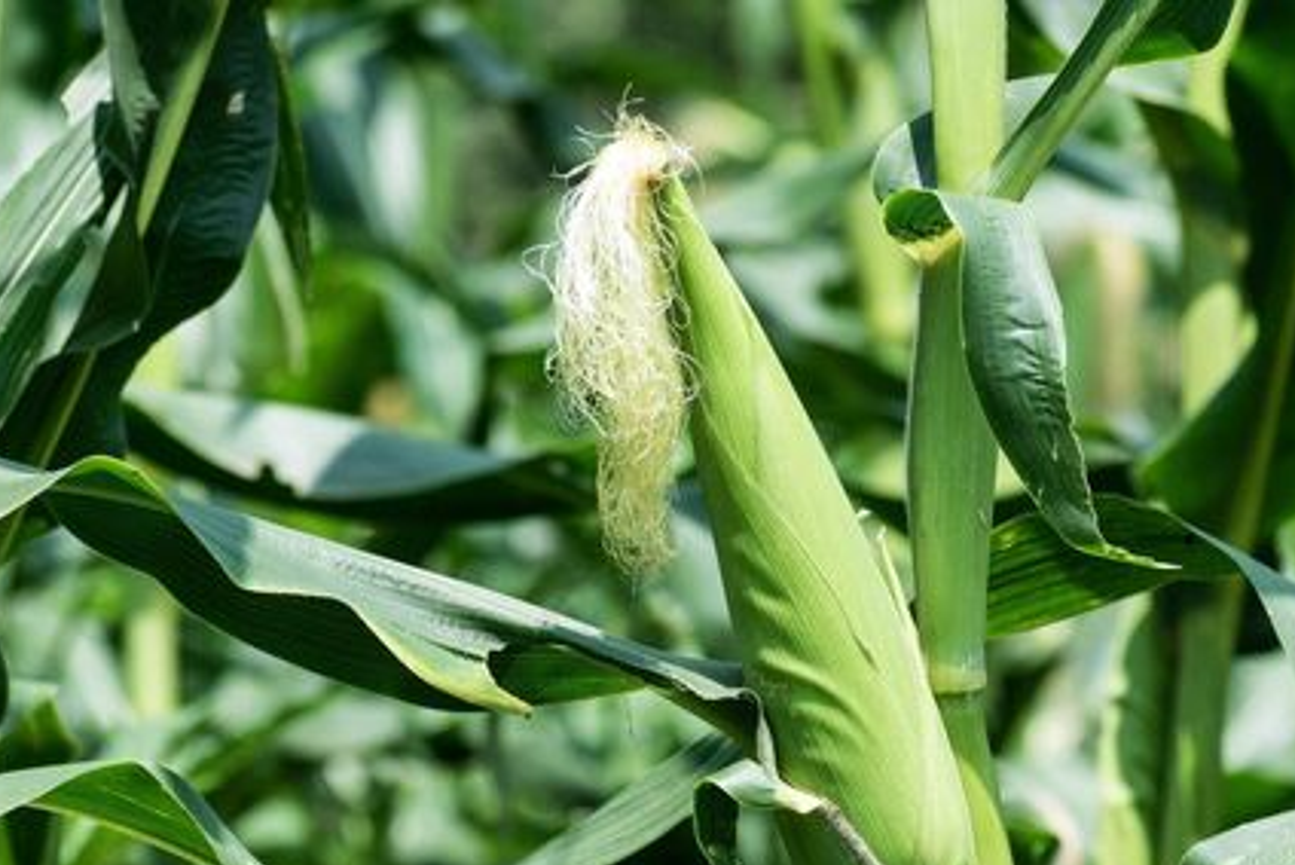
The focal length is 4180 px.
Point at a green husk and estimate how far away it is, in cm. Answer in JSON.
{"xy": [823, 673], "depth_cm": 98.2}
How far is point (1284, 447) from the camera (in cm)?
130.3
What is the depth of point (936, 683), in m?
1.016
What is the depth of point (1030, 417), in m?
0.957
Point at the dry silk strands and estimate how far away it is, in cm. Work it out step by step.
Pixel: (624, 337)
Endpoints: (618, 123), (636, 576)
Apparent size = sqrt((636 - 618)^2 + (576 - 123)^2) = 453 px
Actual size ≈ 10.7 cm
Distance = focal length * actual size / apparent size = 4180 * 10.7 / 453 = 98.7 cm
